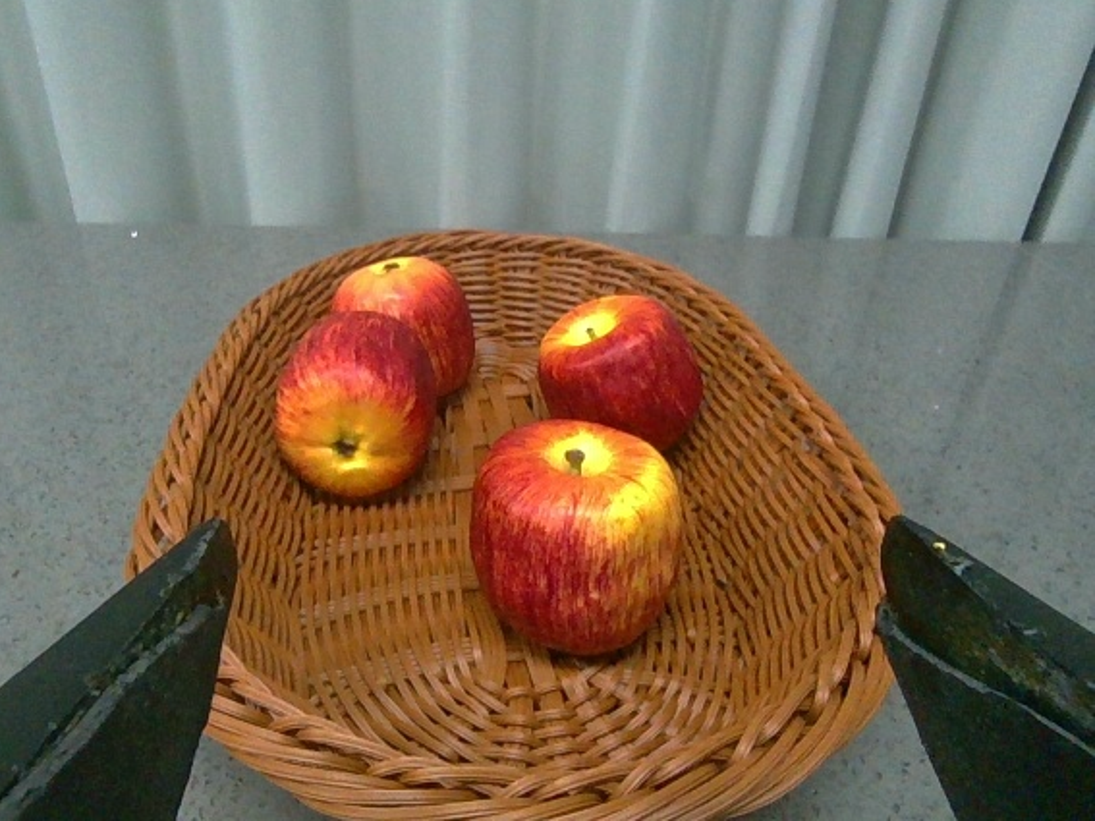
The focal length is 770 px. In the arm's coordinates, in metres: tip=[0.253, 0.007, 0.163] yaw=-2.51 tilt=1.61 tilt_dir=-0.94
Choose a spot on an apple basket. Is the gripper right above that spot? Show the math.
Apple basket: at (375, 690)
Where the gripper would land: below the picture
Gap right in the picture ≈ -0.038 m
Gap up in the picture ≈ 0.087 m
Picture right, in the arm's axes = (cos(yaw), sin(yaw)) = (cos(-2.51), sin(-2.51)) = (-0.807, -0.590)
Picture up, in the arm's axes = (-sin(yaw), cos(yaw)) = (0.590, -0.807)
Move = gap right × picture right + gap up × picture up = -0.038 × (-0.807, -0.590) + 0.087 × (0.590, -0.807) = (0.082, -0.048) m
Goal = tip + move = (0.253, 0.007) + (0.082, -0.048) = (0.335, -0.041) m
Distance to move = √(0.082² + (-0.048)²) = 0.095 m
Lined up (within 0.02 m)? 0.095 ≥ 0.02, so no
